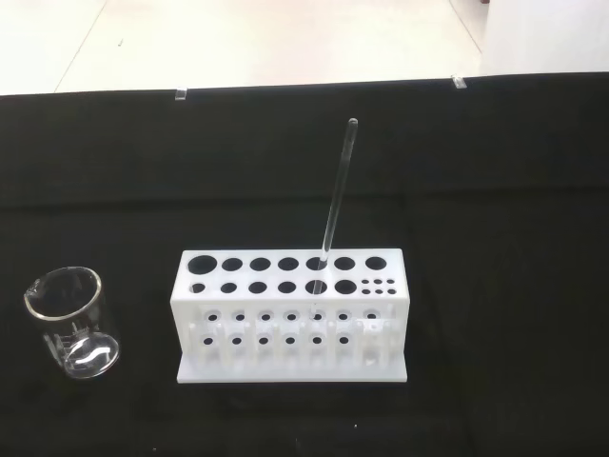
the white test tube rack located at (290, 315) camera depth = 57 cm
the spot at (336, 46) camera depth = 281 cm
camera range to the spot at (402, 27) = 296 cm
